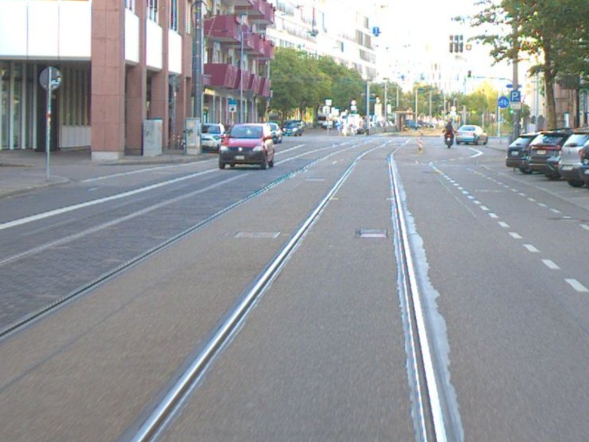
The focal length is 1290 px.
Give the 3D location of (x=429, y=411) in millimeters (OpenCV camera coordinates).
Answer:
(730, 974, 7018)

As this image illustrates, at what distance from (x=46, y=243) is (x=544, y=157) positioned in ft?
77.2

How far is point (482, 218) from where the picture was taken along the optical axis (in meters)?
21.2

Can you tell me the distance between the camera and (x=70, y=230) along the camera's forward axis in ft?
63.6

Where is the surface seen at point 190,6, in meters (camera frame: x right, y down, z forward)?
(-5.73, -11.40, 72.07)

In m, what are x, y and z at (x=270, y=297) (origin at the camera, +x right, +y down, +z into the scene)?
(-0.21, 0.64, 11.57)

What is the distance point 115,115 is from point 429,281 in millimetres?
41147

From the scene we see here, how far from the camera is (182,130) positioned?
6949 centimetres

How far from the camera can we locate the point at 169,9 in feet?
209

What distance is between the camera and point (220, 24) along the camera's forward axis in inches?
3005

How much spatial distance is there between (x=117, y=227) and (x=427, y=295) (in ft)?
29.9

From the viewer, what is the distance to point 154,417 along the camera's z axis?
6.94m

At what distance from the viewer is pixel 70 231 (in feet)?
61.8

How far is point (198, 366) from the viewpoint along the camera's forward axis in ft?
27.3

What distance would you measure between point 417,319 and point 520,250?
6.48 meters

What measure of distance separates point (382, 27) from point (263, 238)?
4503 centimetres

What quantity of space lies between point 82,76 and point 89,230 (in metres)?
45.4

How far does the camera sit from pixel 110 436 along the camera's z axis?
660 cm
